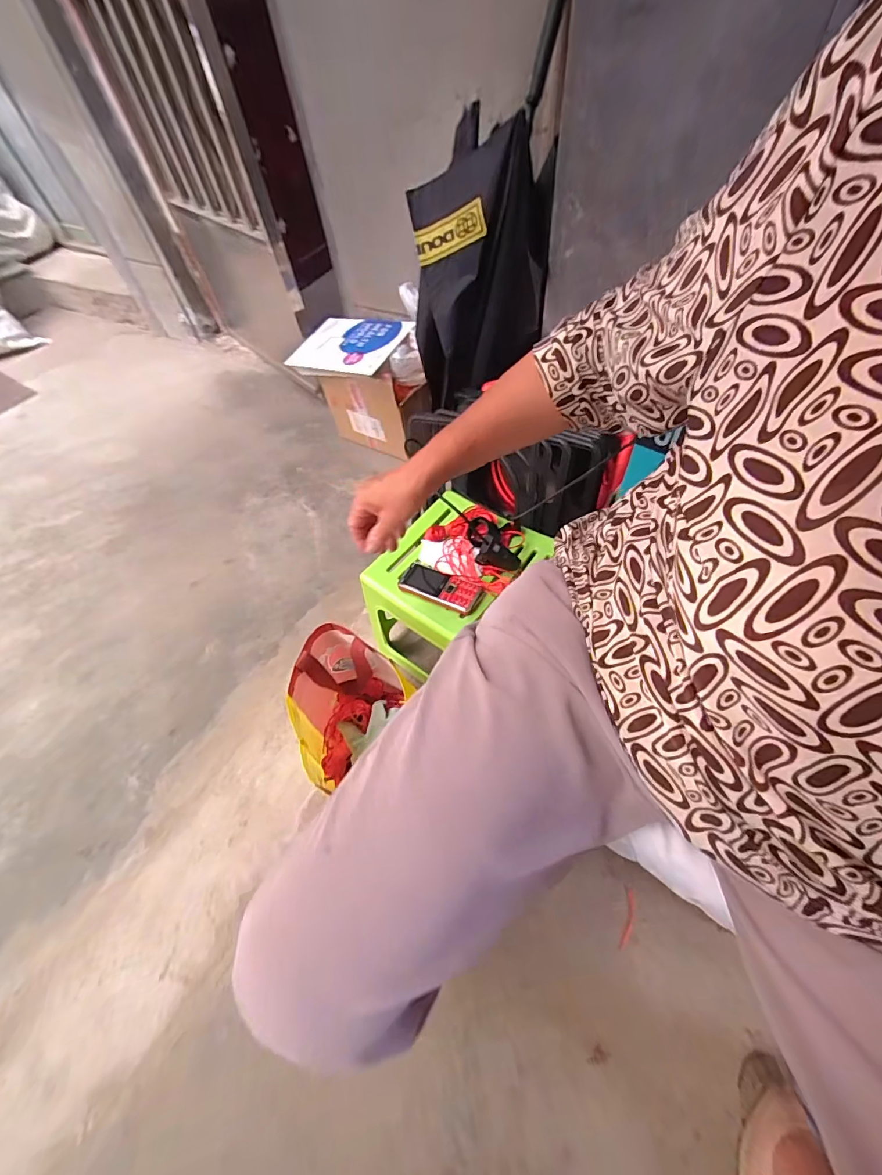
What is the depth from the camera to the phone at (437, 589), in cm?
68.1
